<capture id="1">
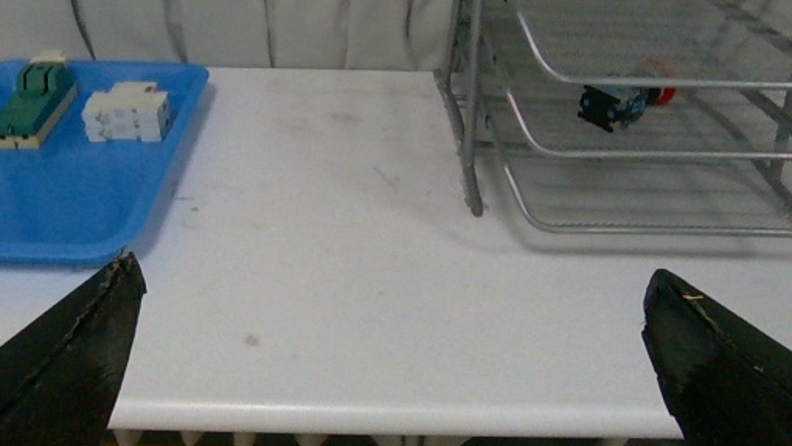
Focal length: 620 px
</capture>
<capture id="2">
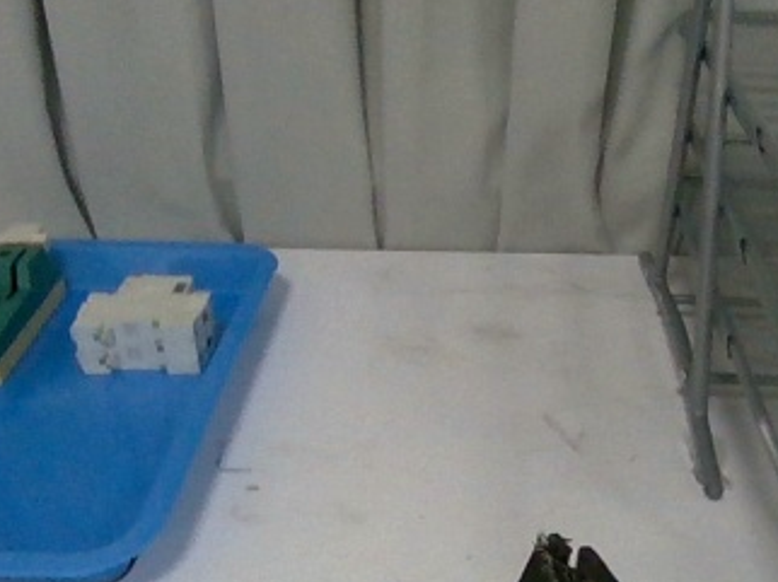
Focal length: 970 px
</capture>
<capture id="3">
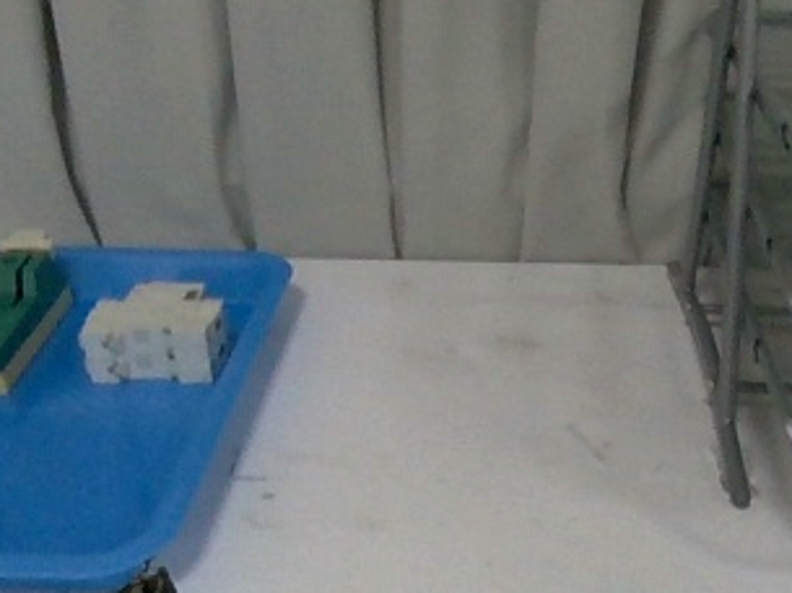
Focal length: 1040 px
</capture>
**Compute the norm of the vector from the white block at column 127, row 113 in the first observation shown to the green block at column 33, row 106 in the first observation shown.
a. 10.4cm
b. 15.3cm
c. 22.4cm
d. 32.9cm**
a. 10.4cm

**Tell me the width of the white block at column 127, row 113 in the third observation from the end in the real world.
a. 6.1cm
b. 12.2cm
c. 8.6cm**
c. 8.6cm

